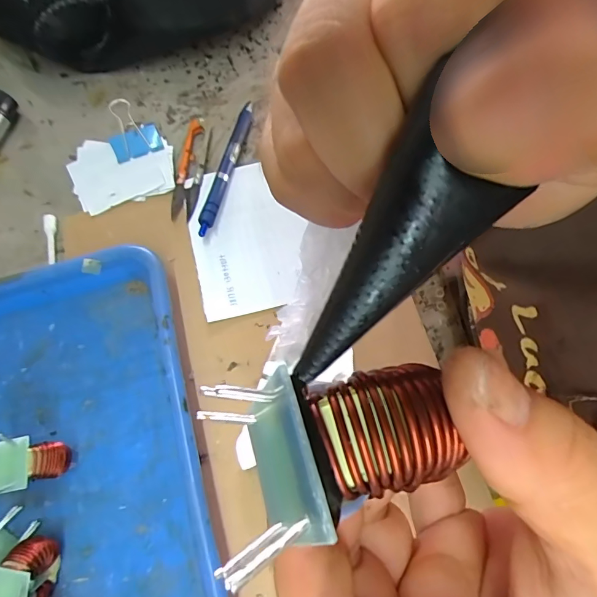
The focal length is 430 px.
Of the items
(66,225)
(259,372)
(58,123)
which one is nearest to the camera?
(259,372)

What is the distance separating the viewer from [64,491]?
0.284 metres

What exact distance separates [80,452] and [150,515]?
6.6 centimetres

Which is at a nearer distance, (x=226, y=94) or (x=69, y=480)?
(x=69, y=480)

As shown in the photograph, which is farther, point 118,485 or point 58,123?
point 58,123

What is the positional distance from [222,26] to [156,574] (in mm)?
438

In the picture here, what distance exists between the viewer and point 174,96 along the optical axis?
398 millimetres

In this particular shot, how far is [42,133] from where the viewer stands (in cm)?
39.0

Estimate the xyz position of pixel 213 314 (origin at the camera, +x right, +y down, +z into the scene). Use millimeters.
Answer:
(-64, 12, 322)

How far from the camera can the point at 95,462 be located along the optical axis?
0.950 feet

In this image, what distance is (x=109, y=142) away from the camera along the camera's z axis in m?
0.363

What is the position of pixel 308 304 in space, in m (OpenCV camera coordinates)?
(0.003, 0.002, 0.141)

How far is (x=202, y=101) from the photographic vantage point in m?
0.394

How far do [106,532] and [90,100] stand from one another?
36.7cm

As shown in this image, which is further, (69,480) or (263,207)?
(263,207)

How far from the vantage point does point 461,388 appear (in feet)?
0.233

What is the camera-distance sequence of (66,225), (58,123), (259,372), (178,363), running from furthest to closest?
(58,123), (66,225), (259,372), (178,363)

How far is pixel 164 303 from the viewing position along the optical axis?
0.961 feet

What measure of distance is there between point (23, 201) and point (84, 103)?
111 mm

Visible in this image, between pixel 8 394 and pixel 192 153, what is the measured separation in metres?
0.234

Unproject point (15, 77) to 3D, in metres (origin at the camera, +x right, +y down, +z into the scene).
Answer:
(-0.277, -0.216, 0.418)

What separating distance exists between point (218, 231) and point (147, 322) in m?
0.090

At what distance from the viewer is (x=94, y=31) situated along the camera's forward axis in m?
0.385
